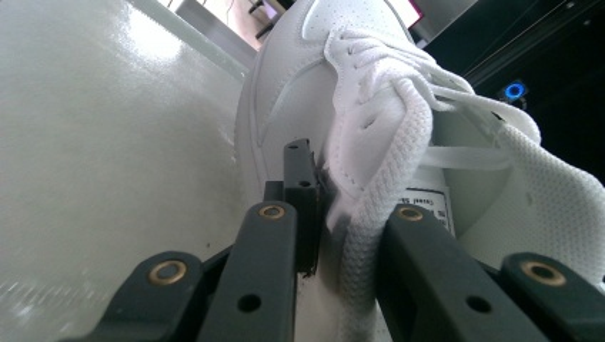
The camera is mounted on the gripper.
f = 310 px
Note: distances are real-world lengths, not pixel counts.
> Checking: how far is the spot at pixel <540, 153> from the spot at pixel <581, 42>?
Approximately 1298 millimetres
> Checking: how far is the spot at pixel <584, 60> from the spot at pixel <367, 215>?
Approximately 1353 millimetres
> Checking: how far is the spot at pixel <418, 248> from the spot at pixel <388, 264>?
Approximately 12 millimetres
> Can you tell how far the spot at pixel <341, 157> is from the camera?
Approximately 94 millimetres
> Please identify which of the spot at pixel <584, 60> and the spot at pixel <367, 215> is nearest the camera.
The spot at pixel <367, 215>
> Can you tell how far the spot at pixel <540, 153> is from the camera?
Approximately 98 millimetres
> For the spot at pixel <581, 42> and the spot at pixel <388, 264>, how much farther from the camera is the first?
Approximately 926 millimetres
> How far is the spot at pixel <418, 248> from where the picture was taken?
Approximately 64 millimetres
